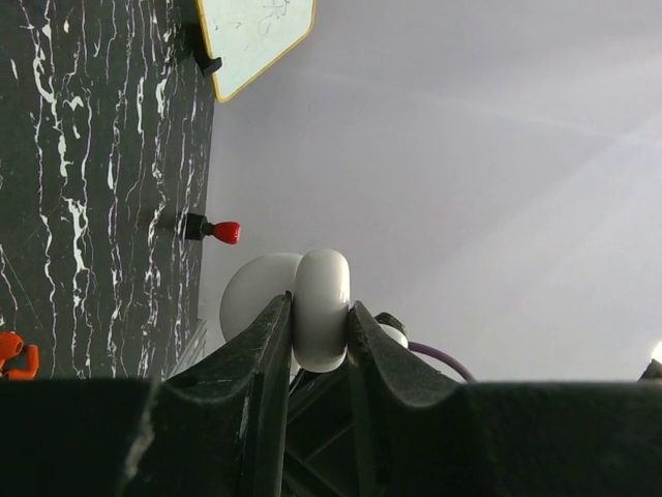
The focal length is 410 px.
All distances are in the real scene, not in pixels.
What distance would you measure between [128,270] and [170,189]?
13.6 centimetres

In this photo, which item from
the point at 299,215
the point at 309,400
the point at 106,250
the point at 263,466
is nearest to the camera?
the point at 263,466

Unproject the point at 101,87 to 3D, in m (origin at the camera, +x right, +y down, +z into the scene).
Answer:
(-0.174, -0.129, 0.315)

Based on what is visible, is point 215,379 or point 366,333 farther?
point 366,333

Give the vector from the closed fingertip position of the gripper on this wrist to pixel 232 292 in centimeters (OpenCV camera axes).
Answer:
(-3.5, -0.2, 1.5)

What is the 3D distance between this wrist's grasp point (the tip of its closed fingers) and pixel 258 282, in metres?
0.029

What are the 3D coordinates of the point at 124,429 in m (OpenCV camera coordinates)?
(-0.016, 0.014, 0.032)

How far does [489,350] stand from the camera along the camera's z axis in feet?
2.729

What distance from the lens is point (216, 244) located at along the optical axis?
774 mm

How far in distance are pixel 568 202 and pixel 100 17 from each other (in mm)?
768

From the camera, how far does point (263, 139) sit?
721 mm

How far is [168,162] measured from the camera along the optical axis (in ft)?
1.609

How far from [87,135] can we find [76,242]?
0.272 ft

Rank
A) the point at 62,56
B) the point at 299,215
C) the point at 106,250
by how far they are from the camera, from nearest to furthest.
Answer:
the point at 62,56 → the point at 106,250 → the point at 299,215

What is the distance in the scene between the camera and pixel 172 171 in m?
0.509

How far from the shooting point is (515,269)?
780mm

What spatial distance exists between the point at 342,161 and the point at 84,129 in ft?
1.600

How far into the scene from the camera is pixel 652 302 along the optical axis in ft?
2.609

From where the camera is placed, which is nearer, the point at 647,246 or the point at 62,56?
the point at 62,56

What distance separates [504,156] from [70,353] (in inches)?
28.02

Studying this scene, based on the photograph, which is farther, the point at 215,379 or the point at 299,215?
the point at 299,215

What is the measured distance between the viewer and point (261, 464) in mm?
70

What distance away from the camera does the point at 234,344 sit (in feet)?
0.312

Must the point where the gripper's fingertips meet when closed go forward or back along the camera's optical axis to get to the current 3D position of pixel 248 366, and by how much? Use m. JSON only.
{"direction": "back", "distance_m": 0.068}

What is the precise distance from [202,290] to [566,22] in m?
0.807

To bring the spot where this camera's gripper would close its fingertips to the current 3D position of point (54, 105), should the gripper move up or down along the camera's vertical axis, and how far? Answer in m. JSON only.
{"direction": "up", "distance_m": 0.115}

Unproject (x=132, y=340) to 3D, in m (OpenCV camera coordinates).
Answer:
(-0.219, 0.102, 0.463)
